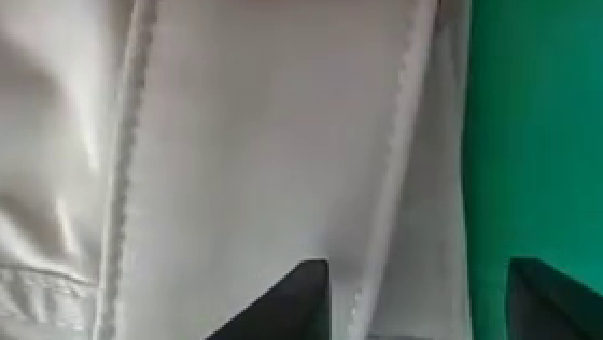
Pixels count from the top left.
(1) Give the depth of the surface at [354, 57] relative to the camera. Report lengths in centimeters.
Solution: Approx. 10.8 centimeters.
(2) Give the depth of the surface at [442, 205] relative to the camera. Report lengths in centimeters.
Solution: Approx. 11.1 centimeters.
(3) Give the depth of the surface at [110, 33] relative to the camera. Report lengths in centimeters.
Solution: Approx. 12.2 centimeters.
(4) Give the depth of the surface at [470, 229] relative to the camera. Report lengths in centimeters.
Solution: Approx. 11.8 centimeters.
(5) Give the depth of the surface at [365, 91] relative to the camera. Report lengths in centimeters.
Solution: Approx. 10.8 centimeters.
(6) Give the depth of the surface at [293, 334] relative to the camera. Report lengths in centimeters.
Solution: Approx. 7.3 centimeters.
